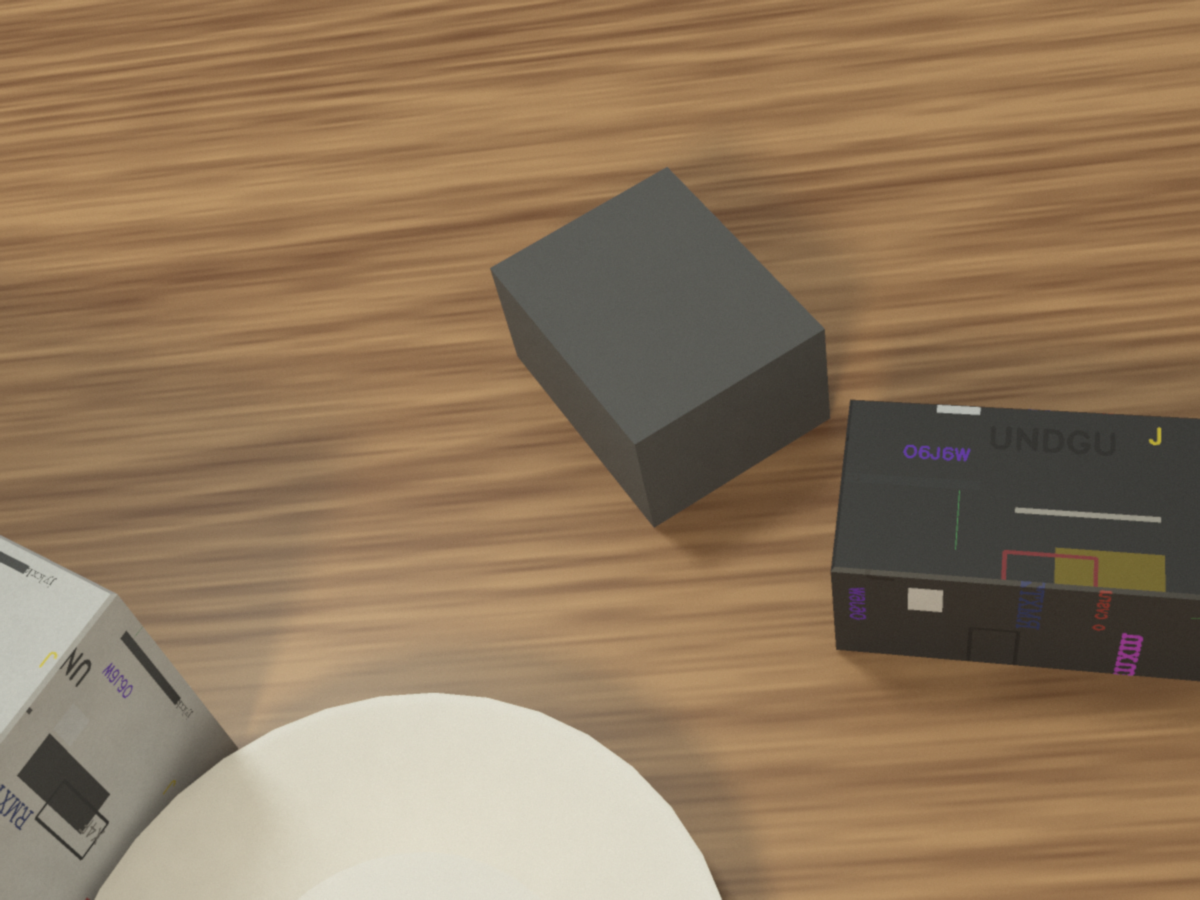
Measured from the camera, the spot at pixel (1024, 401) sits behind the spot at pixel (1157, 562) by 7.1 cm.
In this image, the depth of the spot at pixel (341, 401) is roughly 44.1 cm.
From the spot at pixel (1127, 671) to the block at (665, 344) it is 12.6 cm.
